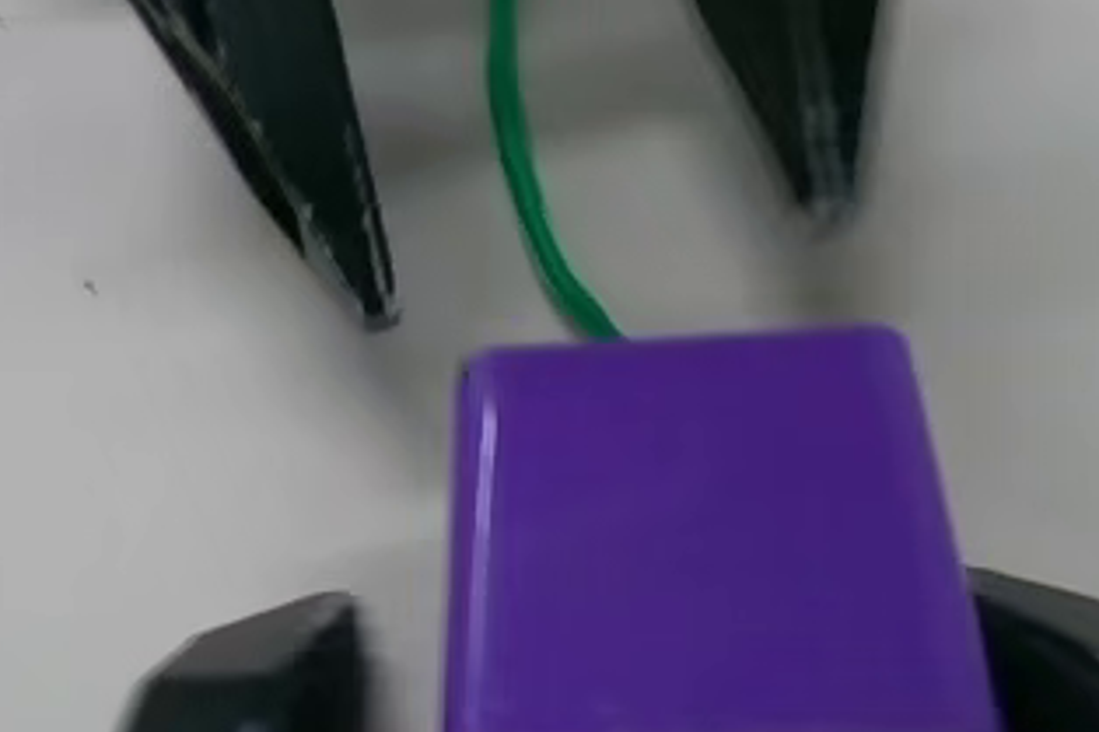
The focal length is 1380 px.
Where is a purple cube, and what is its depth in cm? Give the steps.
Location: (708, 593)
Endpoints: (446, 652), (974, 621)
Span in the image = √((974 − 446)² + (652 − 621)²) = 529 px
True span ≈ 3.2 cm
Depth = focal length × true span ÷ span in the image = 1380 × 3.2 ÷ 529 = 8.3 cm
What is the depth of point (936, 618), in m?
0.082
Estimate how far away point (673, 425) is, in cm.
9.2
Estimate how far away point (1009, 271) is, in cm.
12.3
